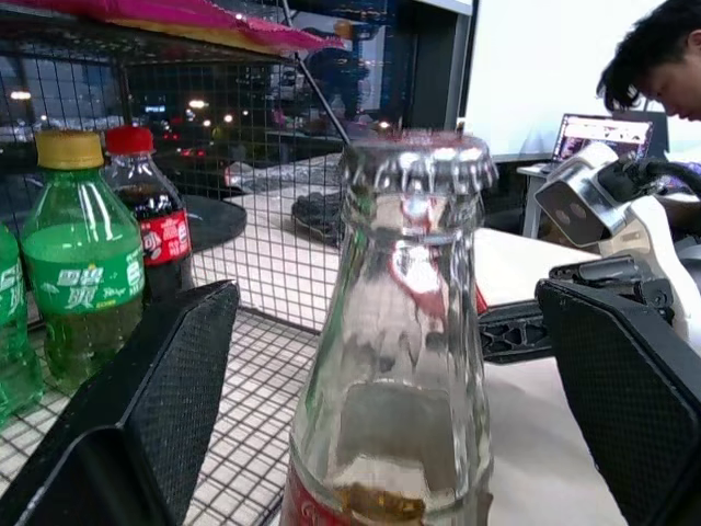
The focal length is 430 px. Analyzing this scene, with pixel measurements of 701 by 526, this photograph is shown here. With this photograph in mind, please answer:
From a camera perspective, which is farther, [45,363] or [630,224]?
[45,363]

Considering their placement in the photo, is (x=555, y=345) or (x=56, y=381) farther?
(x=56, y=381)

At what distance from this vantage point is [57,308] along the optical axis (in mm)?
241

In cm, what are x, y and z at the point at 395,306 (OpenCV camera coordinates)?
(1.0, 1.0, 9.7)

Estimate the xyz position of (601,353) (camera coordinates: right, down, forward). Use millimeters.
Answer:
(44, 16, 76)

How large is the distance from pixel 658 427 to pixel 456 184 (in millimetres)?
52

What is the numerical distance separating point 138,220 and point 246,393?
0.443 ft

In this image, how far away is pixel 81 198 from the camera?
236 millimetres

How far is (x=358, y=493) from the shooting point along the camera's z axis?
10.1 cm

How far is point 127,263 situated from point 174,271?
0.06m

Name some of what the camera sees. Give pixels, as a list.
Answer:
- small clear glass bottle [399, 361]

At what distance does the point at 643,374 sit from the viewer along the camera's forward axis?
6.5 cm

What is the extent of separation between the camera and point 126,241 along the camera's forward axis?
0.25 metres

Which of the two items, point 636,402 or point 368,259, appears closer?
point 636,402

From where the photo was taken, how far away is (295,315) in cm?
38.3

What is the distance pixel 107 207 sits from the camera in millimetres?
247

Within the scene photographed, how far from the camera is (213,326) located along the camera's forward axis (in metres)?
0.09
